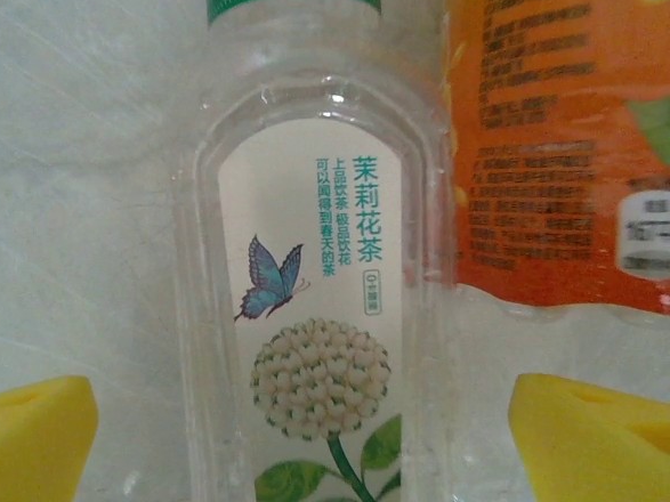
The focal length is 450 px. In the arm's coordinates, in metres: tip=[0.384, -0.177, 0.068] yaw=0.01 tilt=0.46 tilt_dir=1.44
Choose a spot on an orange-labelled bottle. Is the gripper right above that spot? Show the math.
Orange-labelled bottle: pixel (555, 126)
Where the gripper would land: (302, 399)
Offset right in the picture ≈ 0.047 m
Offset up in the picture ≈ 0.054 m
Picture right, in the arm's axes = (cos(yaw), sin(yaw)) = (cos(0.01), sin(0.01)) = (1.000, 0.010)
Picture up, in the arm's axes = (-sin(yaw), cos(yaw)) = (-0.010, 1.000)
Move = offset right × picture right + offset up × picture up = 0.047 × (1.000, 0.010) + 0.054 × (-0.010, 1.000) = (0.046, 0.054) m
Goal = tip + move = (0.384, -0.177) + (0.046, 0.054) = (0.430, -0.123) m
Distance to move = √(0.046² + 0.054²) = 0.071 m
Lined up (within 0.02 m)? 0.071 ≥ 0.02, so no
